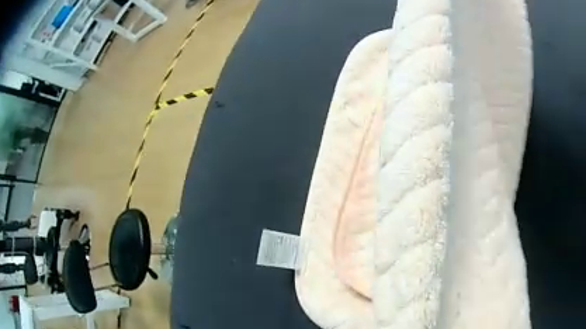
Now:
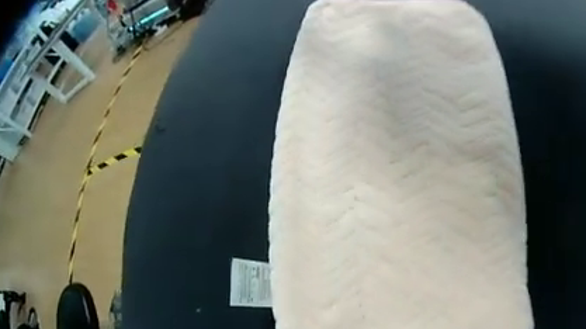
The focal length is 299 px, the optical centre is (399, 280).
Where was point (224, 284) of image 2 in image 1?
[255, 247]
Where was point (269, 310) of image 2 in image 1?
[291, 271]
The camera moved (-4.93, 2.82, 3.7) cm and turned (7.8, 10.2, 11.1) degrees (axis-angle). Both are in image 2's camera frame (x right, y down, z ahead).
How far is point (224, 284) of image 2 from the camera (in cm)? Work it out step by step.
In image 1: (255, 247)
Lens distortion: too large to triangulate
Depth by eye ≈ 19.9 cm
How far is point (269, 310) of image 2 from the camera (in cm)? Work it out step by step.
In image 1: (291, 271)
Lens distortion: too large to triangulate
Depth by eye ≈ 20.1 cm
